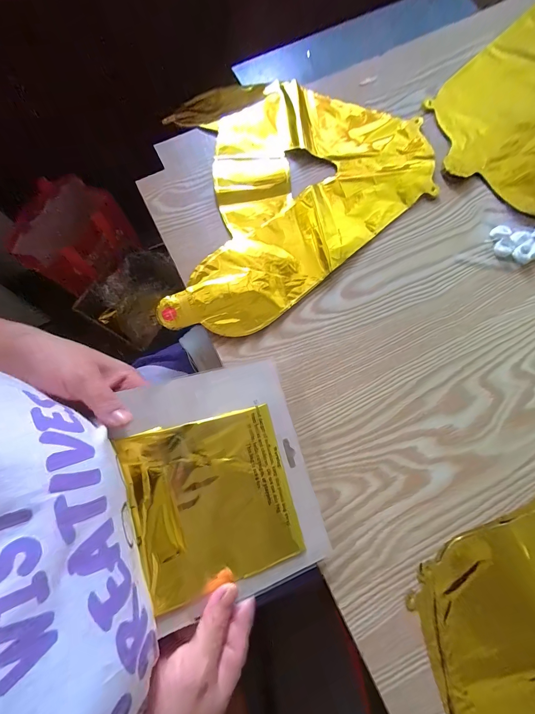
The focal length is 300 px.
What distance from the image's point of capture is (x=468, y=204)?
0.392m

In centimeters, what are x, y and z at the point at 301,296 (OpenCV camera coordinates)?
(4.0, -7.2, 35.5)

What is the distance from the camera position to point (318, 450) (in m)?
0.318

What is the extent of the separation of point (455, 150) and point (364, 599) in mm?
547

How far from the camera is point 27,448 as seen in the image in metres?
0.167

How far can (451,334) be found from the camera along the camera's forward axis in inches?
13.76

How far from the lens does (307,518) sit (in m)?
0.285

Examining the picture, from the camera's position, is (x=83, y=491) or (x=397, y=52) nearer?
(x=83, y=491)

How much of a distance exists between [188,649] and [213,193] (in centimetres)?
45.2

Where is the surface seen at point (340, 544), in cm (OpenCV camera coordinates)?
(7.3, 18.6, 29.8)

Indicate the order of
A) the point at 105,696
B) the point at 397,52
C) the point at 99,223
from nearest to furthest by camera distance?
the point at 105,696
the point at 397,52
the point at 99,223

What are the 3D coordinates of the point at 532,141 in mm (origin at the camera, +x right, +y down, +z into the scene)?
(368, -299, 418)

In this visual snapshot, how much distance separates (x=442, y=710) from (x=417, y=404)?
0.273 m

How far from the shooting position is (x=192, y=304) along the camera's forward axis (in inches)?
13.44

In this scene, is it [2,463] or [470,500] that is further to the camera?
[470,500]

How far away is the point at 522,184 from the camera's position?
1.296 ft

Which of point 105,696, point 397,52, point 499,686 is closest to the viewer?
point 105,696

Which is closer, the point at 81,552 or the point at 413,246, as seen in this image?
the point at 81,552

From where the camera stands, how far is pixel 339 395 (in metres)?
0.332

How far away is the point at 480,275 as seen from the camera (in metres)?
0.368

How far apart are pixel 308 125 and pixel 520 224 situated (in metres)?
0.299

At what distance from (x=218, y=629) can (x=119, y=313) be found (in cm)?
80.4

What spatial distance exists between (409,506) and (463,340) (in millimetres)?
195
